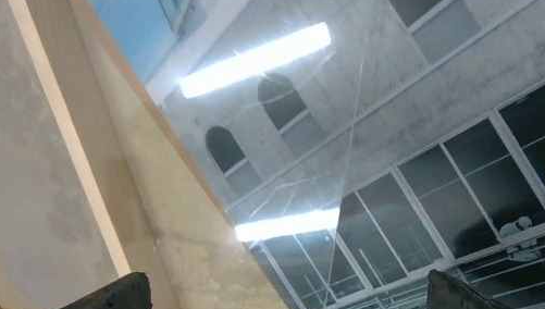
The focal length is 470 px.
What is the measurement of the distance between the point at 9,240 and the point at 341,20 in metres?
0.363

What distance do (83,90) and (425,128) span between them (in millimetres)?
168

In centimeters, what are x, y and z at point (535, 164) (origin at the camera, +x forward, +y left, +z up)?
(12.7, -7.3, -0.3)

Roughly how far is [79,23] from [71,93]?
0.106 ft

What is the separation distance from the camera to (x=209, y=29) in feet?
0.593

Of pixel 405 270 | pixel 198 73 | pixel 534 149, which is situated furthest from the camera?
pixel 198 73

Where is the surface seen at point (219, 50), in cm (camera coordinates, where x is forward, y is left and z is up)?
(18.1, 2.0, 3.8)

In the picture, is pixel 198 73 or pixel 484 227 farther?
pixel 198 73

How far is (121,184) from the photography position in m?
0.247

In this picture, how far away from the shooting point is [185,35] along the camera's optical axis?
0.618ft

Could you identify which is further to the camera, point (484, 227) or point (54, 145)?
point (54, 145)

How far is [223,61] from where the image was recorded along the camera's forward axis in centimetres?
18.1

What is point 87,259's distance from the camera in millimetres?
320

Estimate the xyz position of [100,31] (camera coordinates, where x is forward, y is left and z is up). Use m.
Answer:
(0.219, 0.076, 0.054)

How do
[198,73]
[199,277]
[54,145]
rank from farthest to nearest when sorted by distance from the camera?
[54,145]
[199,277]
[198,73]

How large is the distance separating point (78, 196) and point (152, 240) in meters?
0.069

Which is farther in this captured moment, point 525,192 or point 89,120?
point 89,120

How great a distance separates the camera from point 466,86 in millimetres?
132

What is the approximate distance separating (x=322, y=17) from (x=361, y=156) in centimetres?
4.6

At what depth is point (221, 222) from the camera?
22.2 centimetres

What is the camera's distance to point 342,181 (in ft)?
0.550

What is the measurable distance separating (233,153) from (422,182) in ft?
0.258

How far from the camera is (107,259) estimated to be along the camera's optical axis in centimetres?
30.3
